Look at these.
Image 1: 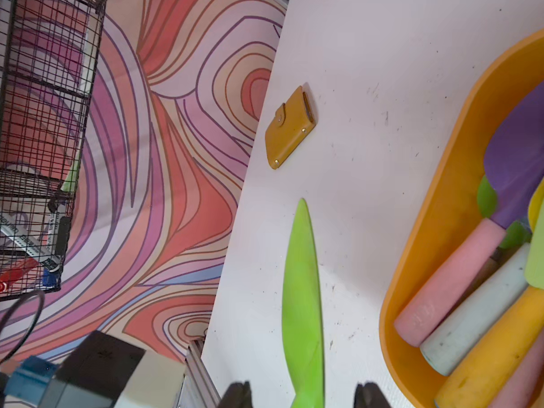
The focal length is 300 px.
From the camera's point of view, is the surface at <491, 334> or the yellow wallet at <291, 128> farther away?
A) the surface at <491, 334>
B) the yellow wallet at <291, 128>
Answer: B
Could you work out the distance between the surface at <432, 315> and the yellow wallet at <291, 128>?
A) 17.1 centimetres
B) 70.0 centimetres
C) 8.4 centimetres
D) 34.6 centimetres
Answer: D
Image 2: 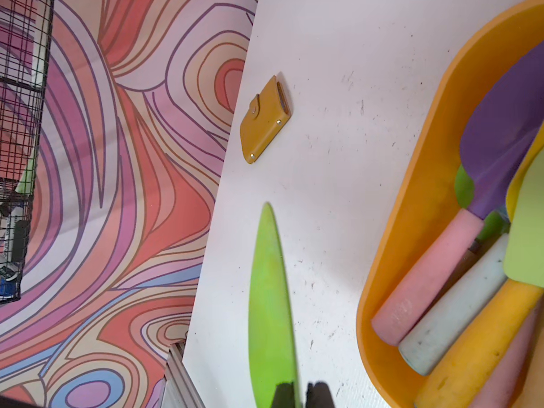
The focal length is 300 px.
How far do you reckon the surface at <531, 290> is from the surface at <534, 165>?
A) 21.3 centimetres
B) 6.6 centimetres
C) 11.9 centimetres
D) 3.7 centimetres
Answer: B
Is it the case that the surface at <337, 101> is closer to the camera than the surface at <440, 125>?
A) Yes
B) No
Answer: B
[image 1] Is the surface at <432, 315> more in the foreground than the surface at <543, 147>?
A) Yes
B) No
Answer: B
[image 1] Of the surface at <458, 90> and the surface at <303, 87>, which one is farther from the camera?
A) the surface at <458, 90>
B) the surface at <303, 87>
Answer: B
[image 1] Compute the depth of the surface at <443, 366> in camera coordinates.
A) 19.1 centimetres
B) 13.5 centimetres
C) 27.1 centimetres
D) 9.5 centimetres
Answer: A
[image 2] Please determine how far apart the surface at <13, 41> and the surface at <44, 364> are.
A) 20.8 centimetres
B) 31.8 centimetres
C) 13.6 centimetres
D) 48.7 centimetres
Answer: D
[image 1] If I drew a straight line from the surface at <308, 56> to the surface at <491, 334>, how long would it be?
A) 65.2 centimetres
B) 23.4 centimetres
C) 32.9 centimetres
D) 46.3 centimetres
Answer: D
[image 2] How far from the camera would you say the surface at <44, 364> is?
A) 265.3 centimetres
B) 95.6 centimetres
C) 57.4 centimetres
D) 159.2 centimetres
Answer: C
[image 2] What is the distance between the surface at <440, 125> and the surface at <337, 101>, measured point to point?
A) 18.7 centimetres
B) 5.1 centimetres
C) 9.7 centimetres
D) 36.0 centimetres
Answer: A
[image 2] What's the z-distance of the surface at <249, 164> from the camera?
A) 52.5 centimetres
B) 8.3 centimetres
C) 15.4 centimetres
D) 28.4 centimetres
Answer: A
